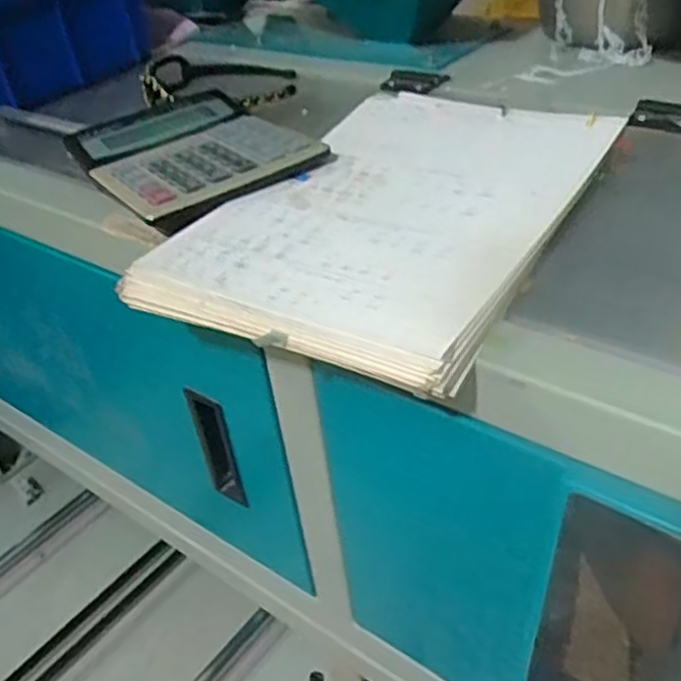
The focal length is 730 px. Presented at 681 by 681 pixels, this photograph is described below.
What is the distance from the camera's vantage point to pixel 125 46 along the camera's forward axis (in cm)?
81.3

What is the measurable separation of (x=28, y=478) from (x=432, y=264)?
0.91m

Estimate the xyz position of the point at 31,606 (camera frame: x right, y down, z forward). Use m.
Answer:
(-0.409, 0.352, 0.974)

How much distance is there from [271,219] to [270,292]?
84 millimetres

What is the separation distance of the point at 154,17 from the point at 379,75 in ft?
0.98

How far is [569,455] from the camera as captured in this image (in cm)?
35.0

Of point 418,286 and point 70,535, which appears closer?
point 418,286

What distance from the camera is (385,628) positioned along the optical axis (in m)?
0.58

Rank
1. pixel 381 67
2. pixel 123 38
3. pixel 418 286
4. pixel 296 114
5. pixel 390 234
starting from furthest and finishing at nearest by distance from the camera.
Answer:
pixel 123 38
pixel 381 67
pixel 296 114
pixel 390 234
pixel 418 286

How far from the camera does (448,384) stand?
341 mm

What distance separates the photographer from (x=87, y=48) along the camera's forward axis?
77.2 centimetres

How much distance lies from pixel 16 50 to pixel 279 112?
28.1 centimetres

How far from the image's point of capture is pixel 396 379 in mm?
342

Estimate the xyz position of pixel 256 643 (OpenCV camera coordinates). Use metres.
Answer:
(-0.098, 0.355, 0.862)

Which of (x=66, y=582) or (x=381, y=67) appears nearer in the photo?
(x=381, y=67)

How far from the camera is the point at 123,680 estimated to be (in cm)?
86.6

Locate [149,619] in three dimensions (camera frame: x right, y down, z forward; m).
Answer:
(-0.237, 0.346, 0.911)

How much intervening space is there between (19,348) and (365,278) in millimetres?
472

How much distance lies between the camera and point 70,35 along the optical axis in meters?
0.75

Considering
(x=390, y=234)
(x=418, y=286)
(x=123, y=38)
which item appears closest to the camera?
(x=418, y=286)

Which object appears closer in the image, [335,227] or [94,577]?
[335,227]

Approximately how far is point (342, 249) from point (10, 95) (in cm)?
44.7

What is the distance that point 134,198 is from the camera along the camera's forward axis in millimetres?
488
